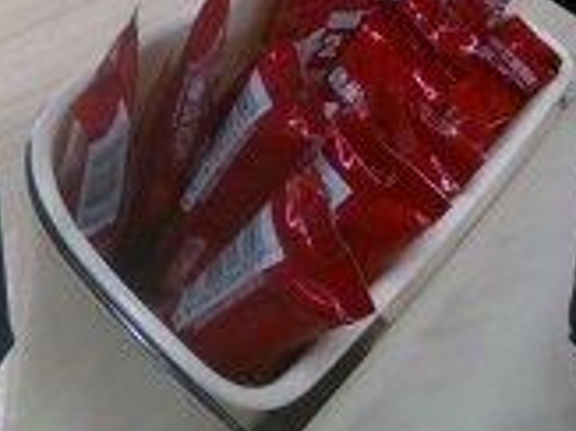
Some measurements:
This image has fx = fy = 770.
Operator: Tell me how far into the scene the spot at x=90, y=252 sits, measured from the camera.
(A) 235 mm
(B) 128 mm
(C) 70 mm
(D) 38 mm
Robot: B
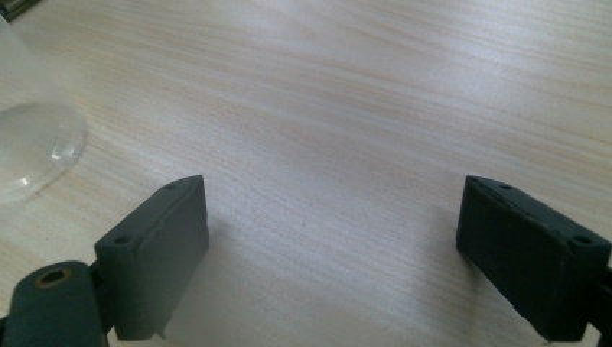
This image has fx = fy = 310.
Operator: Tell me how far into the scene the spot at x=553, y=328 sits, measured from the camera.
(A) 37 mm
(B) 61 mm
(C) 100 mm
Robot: B
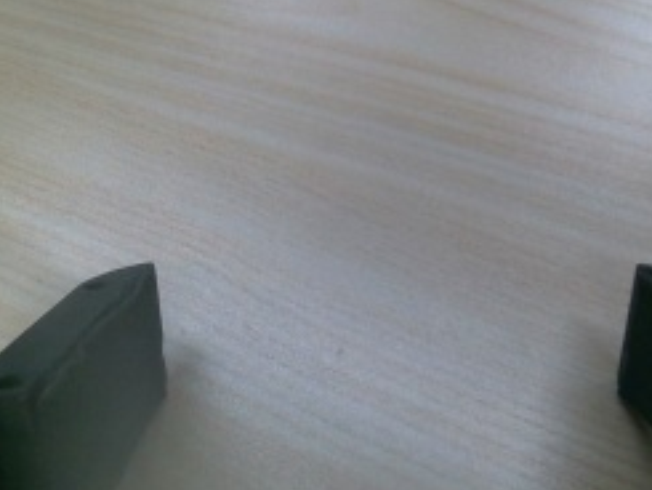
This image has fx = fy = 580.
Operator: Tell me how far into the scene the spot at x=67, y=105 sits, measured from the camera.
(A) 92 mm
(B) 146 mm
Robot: B
